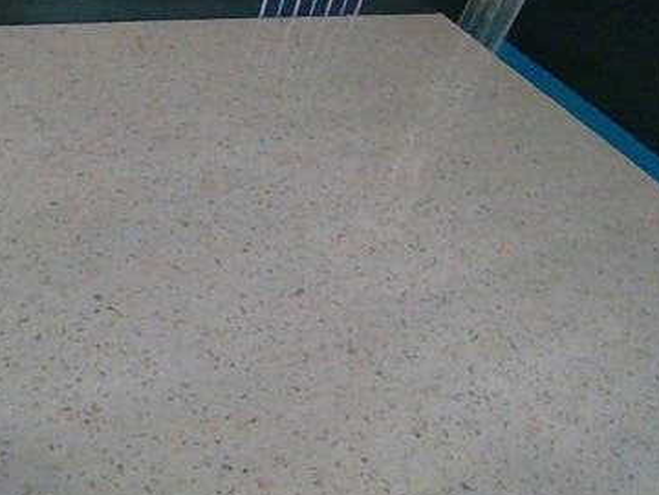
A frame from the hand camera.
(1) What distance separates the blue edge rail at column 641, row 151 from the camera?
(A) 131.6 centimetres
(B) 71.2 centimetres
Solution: B
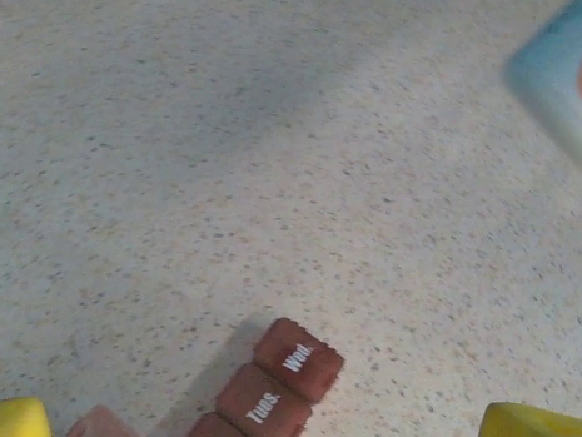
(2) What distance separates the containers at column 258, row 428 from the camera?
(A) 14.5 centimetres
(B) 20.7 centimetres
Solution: B
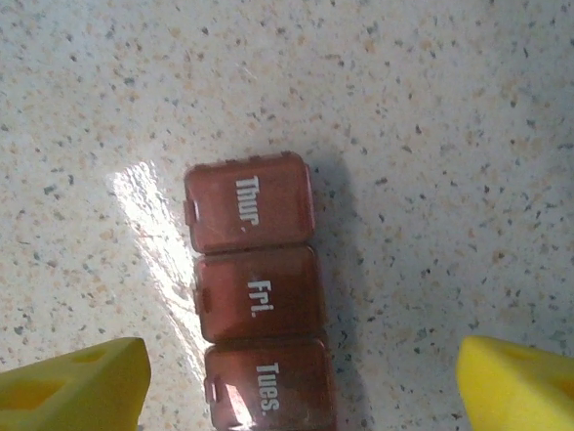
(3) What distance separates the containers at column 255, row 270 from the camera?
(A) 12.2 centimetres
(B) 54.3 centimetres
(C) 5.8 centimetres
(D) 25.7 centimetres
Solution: A
